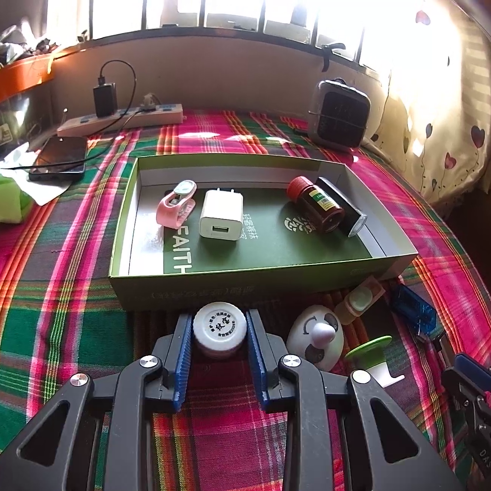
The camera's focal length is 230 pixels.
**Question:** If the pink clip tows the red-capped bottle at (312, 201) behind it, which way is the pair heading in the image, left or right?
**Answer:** left

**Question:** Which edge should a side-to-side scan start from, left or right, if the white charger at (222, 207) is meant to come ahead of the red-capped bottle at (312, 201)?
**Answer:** left

